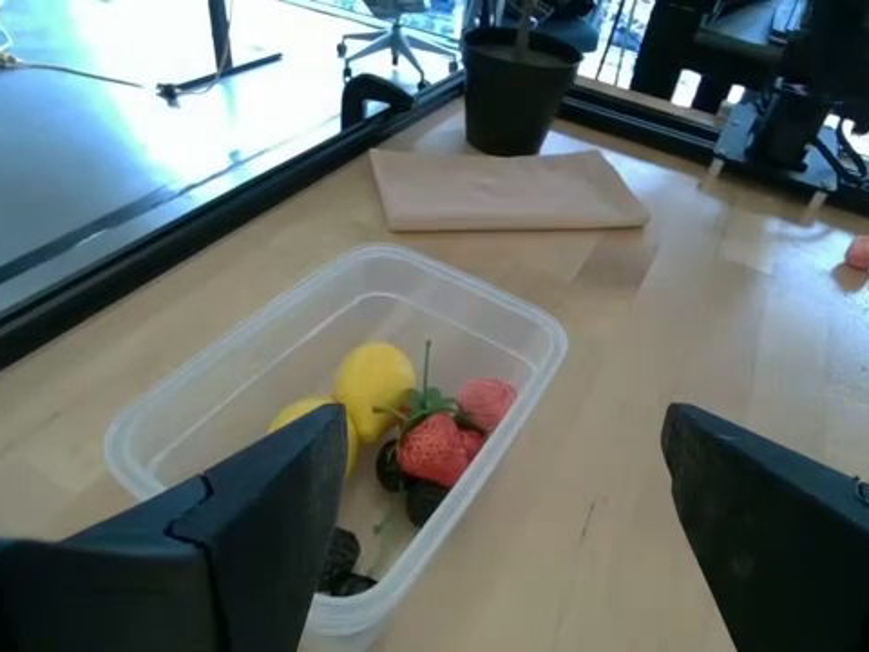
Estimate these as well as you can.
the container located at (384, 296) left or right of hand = left
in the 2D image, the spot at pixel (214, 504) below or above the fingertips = below
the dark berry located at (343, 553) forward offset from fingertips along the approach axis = 10 centimeters
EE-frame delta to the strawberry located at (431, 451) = 2 centimeters left, then 9 centimeters down, then 13 centimeters forward
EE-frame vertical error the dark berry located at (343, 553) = 12 centimeters down
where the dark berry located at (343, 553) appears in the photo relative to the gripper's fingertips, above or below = below
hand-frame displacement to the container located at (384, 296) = 4 centimeters left, then 3 centimeters down, then 20 centimeters forward
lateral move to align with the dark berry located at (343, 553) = 5 centimeters left
